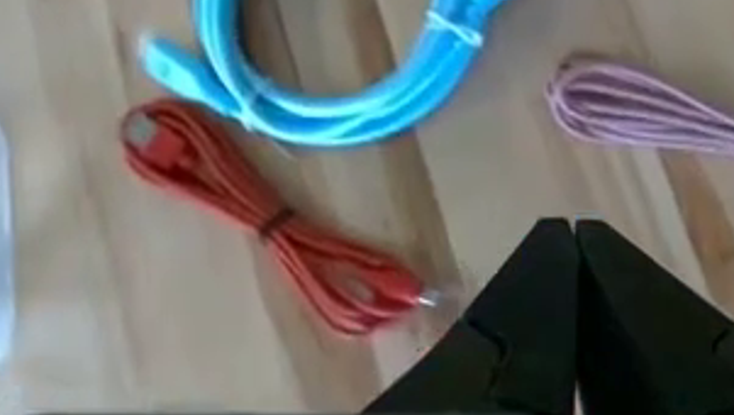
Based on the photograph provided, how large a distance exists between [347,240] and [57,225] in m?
0.15

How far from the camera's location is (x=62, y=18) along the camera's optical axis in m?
0.41

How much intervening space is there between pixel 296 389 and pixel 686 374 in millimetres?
293

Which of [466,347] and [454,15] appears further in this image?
[454,15]

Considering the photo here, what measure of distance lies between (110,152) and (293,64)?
0.335 ft

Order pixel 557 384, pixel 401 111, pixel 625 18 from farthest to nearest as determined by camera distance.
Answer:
pixel 401 111, pixel 625 18, pixel 557 384

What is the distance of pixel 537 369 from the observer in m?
0.07

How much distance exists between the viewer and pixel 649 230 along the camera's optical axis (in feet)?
0.93

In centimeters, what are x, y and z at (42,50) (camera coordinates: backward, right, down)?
(-41.4, -15.7, -7.9)

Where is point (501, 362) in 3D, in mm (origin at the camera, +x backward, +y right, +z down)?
(-67, 12, 13)

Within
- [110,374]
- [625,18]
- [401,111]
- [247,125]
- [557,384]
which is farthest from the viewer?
[110,374]

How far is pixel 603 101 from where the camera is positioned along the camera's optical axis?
0.28 m

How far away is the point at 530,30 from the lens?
306 mm

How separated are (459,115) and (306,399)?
0.13 m

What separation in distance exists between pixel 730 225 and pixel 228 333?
0.701 ft

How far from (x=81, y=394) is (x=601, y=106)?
0.879 ft

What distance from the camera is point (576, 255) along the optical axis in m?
0.09

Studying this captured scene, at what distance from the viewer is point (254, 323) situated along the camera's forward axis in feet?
1.16

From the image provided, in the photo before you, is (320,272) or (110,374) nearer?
(320,272)

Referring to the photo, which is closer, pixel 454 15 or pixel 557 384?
pixel 557 384

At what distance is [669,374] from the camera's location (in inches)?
2.50

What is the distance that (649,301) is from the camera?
0.252 feet

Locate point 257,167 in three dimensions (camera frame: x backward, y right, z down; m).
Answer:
(-0.356, -0.046, -0.018)
